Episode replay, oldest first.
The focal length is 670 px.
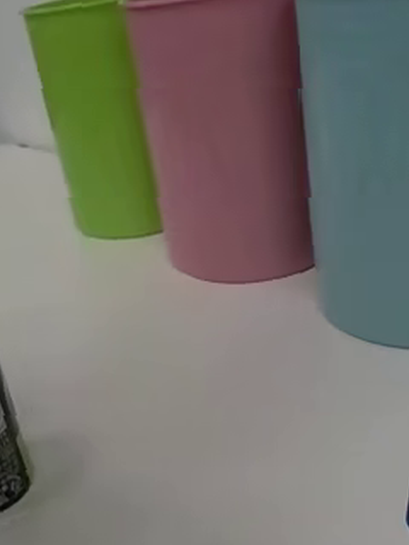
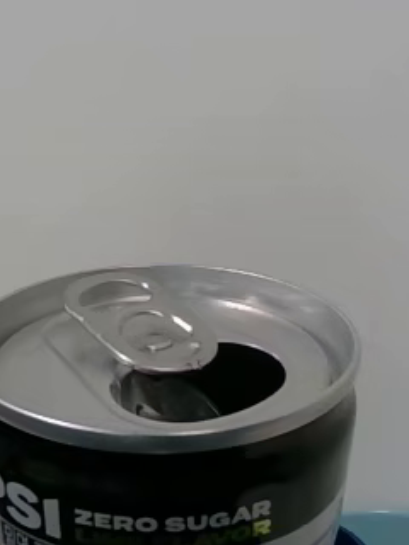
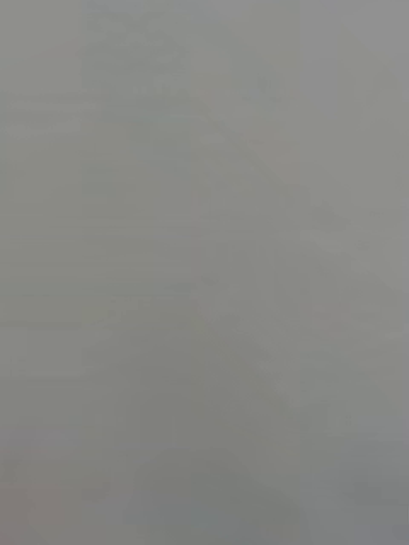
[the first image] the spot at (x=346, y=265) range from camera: 449 mm.
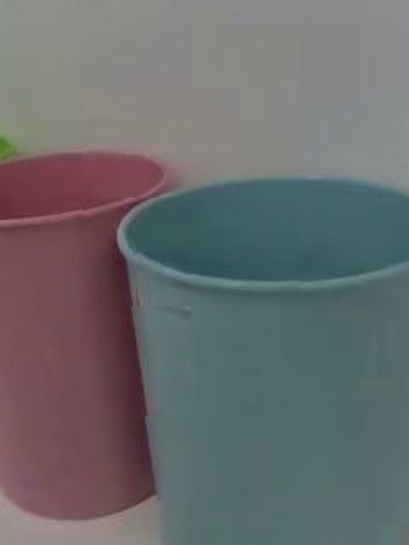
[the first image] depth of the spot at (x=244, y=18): 463 mm.
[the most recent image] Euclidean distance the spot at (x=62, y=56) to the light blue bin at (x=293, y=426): 351 mm.
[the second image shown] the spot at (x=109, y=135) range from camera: 420 mm.
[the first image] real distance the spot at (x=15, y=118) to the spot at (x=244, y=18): 675 mm.
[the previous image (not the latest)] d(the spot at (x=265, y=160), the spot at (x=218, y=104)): 20 mm.
